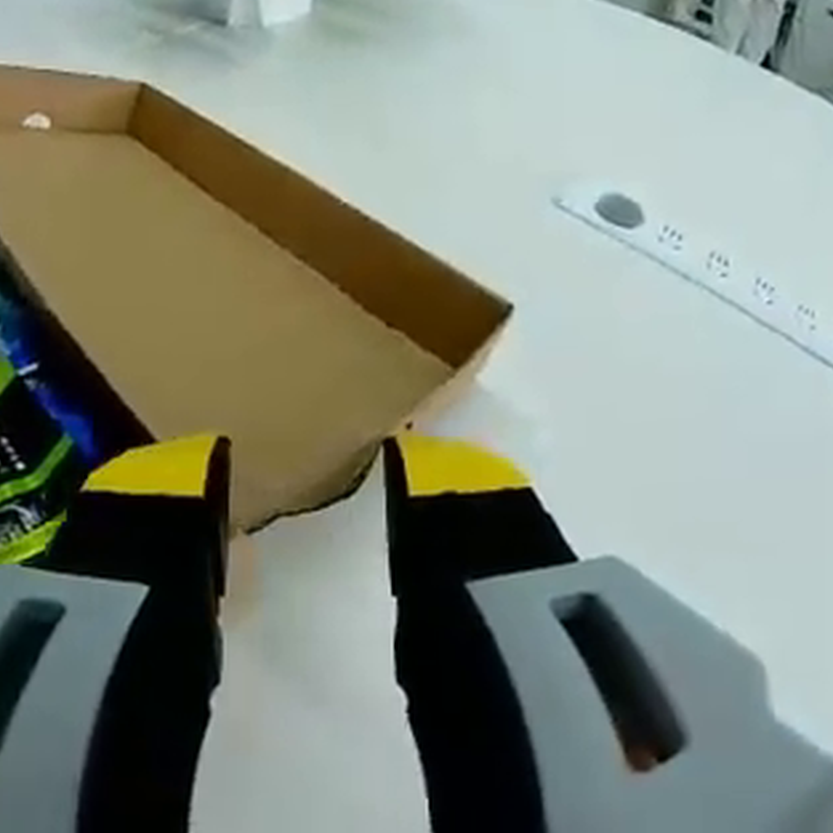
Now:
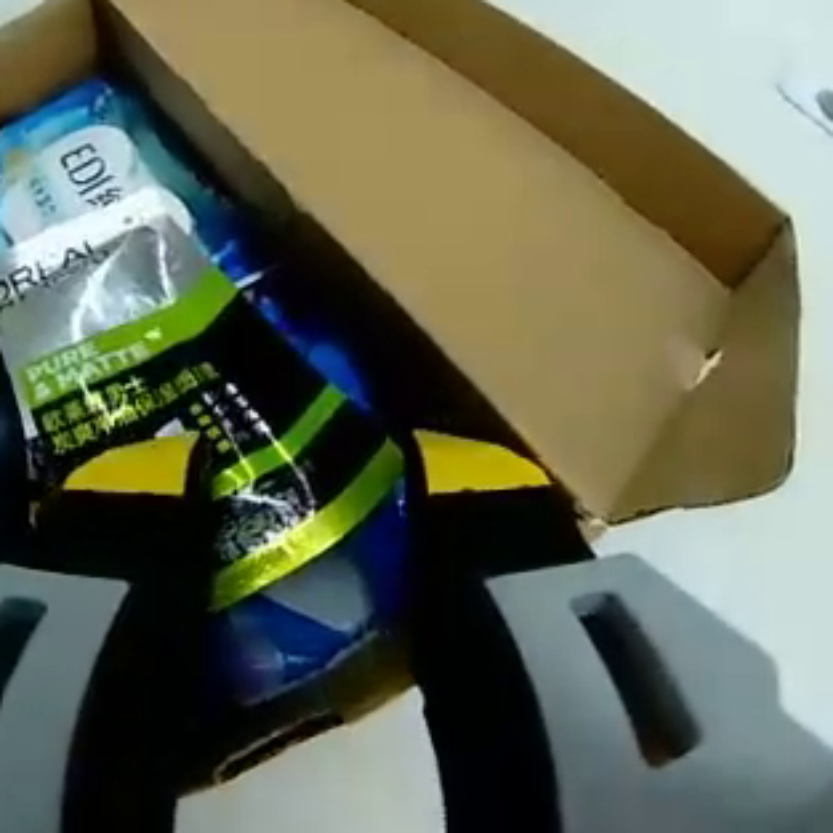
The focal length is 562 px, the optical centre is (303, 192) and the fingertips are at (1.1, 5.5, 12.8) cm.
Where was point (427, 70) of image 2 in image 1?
[202, 206]
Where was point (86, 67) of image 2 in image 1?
out of view
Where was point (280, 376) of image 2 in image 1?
[37, 432]
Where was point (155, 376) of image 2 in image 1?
out of view
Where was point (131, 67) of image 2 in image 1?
out of view
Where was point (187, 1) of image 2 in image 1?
[8, 149]
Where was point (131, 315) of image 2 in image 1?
out of view
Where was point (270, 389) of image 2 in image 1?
[29, 441]
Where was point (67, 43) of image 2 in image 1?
out of view
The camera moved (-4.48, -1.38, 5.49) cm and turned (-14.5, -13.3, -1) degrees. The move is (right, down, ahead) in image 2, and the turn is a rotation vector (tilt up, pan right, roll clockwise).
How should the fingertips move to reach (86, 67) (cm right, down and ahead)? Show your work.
Same point in image 1: out of view, so can't triangulate
Depth ≈ 27.5 cm
Right of the camera ≈ -11.4 cm
Down from the camera ≈ -6.6 cm
Offset = (right, down, depth) - fingertips = (-11.4, -6.6, 27.5) - (1.1, 5.5, 12.8) = (-12.5, -12.1, 14.7) cm
Would closing now pinch that exact spot? no
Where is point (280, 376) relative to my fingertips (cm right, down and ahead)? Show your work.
Same point in image 1: (37, 432)
Lens distortion: too large to triangulate
Depth ≈ 14.3 cm
Right of the camera ≈ -0.6 cm
Down from the camera ≈ 4.9 cm
Offset = (right, down, depth) - fingertips = (-0.6, 4.9, 14.3) - (1.1, 5.5, 12.8) = (-1.7, -0.6, 1.5) cm
Would closing now pinch that exact spot? no
